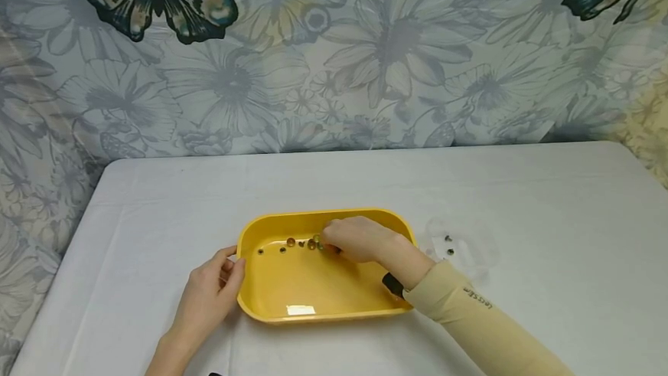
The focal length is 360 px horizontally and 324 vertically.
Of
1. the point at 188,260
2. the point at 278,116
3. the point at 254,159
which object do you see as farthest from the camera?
the point at 254,159

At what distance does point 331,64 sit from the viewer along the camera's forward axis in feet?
1.802

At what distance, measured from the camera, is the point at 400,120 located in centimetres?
64.8

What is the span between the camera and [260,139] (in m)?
0.668

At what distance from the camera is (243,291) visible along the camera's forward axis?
0.513 m

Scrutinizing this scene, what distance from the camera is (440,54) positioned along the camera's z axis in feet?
1.701

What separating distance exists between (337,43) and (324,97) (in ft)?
0.377

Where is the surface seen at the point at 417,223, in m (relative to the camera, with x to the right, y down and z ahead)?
(0.134, 0.063, 0.600)

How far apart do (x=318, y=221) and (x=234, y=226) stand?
0.141 meters

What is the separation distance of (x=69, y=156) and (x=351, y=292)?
21.02 inches

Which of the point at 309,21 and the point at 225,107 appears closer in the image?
the point at 309,21

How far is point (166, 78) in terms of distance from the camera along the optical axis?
0.498 meters

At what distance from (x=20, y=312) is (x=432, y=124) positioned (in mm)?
679

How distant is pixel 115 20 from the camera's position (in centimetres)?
41.2

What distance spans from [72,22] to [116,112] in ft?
0.560

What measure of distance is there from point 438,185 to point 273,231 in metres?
0.298

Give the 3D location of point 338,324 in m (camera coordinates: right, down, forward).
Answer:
(0.004, 0.200, 0.496)

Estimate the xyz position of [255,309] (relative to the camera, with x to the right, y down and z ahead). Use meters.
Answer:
(-0.107, 0.182, 0.496)

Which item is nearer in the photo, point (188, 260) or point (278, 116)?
point (188, 260)

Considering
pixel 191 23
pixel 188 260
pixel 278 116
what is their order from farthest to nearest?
1. pixel 278 116
2. pixel 188 260
3. pixel 191 23

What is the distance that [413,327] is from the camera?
49.7cm

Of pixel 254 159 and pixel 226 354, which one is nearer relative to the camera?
pixel 226 354

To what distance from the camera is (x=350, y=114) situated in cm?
64.4
